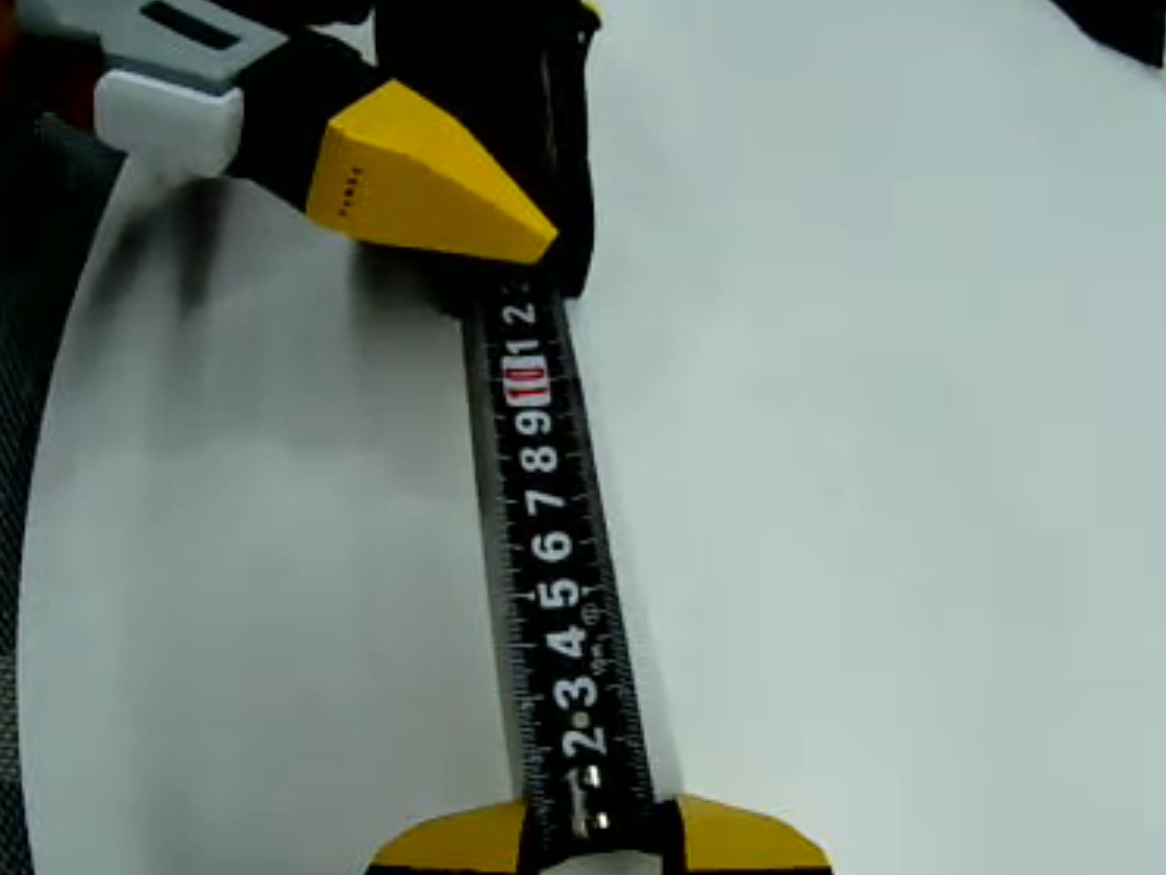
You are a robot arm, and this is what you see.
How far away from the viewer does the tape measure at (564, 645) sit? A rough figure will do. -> 0.12m
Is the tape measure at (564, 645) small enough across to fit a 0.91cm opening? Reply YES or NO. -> NO
